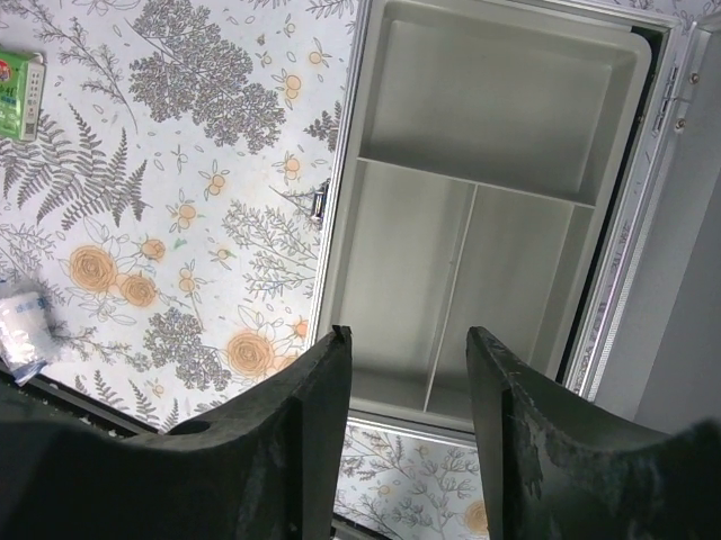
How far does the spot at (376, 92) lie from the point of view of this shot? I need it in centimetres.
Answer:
27.5 centimetres
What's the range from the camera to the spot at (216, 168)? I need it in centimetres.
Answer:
39.3 centimetres
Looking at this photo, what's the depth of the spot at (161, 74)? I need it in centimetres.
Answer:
38.2 centimetres
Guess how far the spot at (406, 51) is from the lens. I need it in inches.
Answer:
10.6 inches
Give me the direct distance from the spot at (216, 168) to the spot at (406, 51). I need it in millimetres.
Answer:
189 millimetres
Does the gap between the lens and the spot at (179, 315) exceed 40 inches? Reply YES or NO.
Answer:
NO
